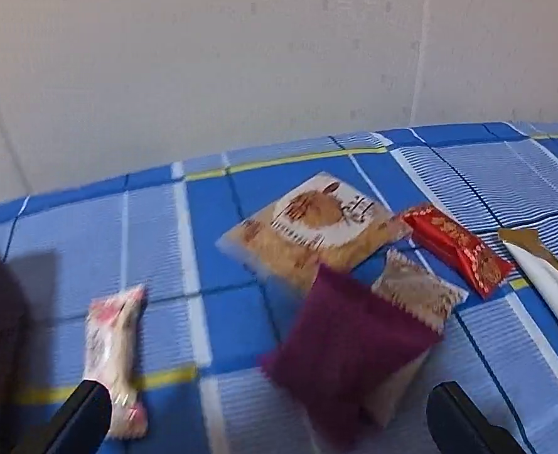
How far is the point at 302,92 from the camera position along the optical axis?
0.337m

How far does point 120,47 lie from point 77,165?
0.114m

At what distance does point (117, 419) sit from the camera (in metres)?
0.138

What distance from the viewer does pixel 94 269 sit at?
216mm

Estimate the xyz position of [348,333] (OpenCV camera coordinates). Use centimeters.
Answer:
(2.5, 3.8, 13.4)

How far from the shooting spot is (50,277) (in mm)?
211

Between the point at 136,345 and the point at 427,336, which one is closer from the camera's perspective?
the point at 427,336

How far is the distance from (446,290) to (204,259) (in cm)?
13.6

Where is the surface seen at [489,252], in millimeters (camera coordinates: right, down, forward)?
(125, 12, 204)

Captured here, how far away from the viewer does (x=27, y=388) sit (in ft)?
0.502

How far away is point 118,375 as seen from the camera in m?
0.151

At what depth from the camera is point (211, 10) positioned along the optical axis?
268 mm

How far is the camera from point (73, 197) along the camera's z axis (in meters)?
0.272

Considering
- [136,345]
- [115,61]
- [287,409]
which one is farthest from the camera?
[115,61]

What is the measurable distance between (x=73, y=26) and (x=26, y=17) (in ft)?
0.137

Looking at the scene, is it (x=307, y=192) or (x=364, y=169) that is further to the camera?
(x=364, y=169)

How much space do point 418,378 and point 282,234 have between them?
0.101 m

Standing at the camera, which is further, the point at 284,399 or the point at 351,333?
the point at 284,399

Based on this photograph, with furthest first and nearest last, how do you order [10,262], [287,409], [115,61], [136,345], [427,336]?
1. [115,61]
2. [10,262]
3. [136,345]
4. [287,409]
5. [427,336]

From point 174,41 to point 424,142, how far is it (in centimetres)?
22.6

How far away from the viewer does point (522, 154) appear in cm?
31.3

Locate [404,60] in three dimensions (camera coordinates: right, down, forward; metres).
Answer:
(0.123, -0.166, 0.341)

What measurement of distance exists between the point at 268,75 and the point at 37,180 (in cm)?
23.0
